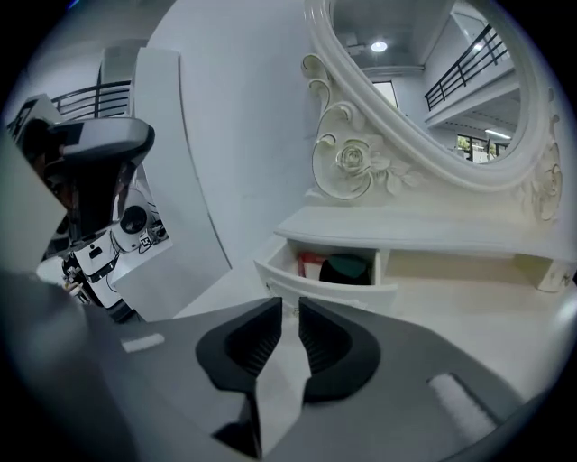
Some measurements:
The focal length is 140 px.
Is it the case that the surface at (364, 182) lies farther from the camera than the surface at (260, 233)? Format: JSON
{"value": false}
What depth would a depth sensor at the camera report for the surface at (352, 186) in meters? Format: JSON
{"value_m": 0.241}
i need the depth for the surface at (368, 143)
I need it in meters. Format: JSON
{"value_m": 0.193}
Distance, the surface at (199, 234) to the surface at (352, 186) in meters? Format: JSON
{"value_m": 0.750}
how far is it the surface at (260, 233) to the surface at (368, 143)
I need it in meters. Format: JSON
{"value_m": 0.459}
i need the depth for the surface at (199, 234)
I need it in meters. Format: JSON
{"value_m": 0.668}
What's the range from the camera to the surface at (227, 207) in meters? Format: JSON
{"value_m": 0.588}
